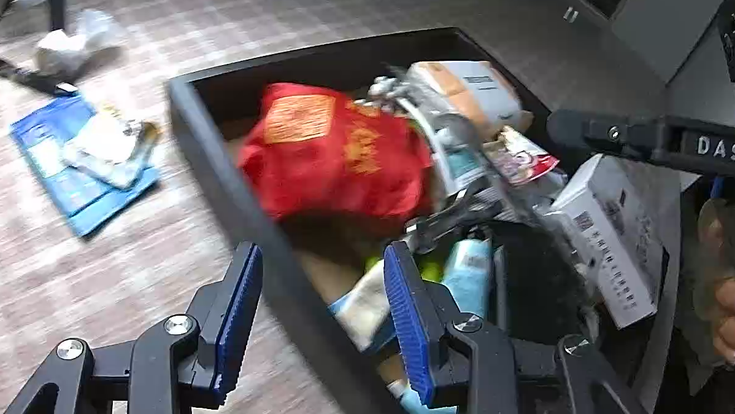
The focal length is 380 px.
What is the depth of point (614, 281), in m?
0.211
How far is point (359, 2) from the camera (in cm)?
49.0
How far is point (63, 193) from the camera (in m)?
0.201
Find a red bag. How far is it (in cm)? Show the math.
Position in the image: (319, 150)
Edge pixels: (243, 145), (424, 171)
Size in pixels = sqrt((424 - 243)^2 + (171 - 145)^2) = 183 px
True size: about 10.9 cm
Depth = focal length * true size / size in pixels = 380 * 10.9 / 183 = 22.6 cm
